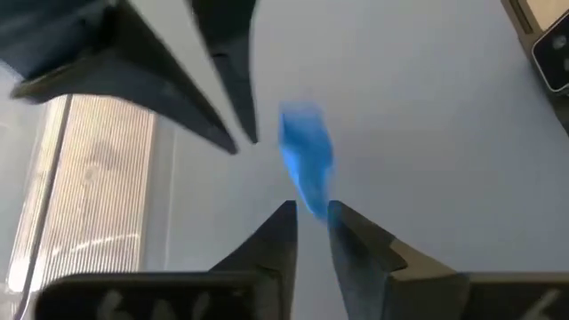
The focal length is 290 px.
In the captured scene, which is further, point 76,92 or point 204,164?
point 204,164

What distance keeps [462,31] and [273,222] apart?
0.263 meters

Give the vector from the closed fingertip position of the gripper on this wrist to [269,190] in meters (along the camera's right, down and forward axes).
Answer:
(-0.024, 0.003, 0.127)

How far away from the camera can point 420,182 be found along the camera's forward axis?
0.219 metres

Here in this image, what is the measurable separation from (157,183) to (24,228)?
0.440ft

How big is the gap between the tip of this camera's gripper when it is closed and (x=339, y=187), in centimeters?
12.3

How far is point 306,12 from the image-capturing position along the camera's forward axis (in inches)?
11.14

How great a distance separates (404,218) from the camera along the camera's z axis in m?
0.214

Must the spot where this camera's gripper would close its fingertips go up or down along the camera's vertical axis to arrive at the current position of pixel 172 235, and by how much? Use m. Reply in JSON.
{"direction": "down", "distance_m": 0.040}

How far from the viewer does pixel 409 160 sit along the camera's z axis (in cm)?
22.6

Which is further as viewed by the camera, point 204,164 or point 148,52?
point 204,164

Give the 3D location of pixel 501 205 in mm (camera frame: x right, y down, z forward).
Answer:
(155, 30, 206)

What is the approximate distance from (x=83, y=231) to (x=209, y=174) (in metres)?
0.124

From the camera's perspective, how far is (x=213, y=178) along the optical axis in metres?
0.248

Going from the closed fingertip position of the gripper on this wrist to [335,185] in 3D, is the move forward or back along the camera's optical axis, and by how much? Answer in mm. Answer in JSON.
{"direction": "forward", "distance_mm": 120}

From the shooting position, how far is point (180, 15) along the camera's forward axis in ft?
1.015

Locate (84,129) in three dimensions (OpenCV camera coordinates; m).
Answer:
(-0.202, -0.034, 0.284)

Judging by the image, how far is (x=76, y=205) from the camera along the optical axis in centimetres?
26.1

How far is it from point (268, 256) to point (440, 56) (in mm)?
253

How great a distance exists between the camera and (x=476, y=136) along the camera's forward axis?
22.2 cm

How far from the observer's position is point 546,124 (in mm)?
216

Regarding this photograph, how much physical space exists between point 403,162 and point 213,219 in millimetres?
159

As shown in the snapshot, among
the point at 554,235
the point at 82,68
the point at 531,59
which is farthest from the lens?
the point at 531,59

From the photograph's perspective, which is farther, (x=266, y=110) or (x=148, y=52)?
(x=266, y=110)

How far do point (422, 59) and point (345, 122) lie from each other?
8.8cm

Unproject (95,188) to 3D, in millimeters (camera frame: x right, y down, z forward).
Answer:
(-176, 23, 262)

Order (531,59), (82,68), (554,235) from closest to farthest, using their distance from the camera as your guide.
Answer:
(82,68) → (554,235) → (531,59)
